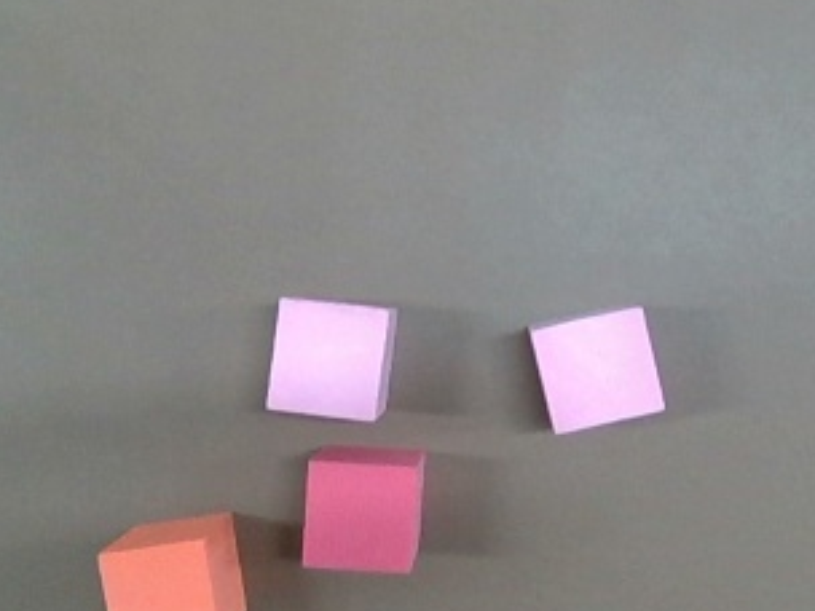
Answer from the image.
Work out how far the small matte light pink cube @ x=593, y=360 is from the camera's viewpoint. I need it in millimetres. About 569 millimetres.
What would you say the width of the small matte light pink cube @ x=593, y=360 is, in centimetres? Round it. Just about 6 centimetres.
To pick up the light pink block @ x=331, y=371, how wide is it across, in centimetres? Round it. About 6 centimetres across.
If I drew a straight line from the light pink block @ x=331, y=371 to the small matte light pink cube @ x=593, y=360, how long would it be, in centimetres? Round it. approx 14 centimetres
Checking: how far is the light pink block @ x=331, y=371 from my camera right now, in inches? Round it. The camera is 22 inches from the light pink block @ x=331, y=371.
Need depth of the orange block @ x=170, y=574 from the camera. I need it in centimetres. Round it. The camera is 57 centimetres from the orange block @ x=170, y=574.
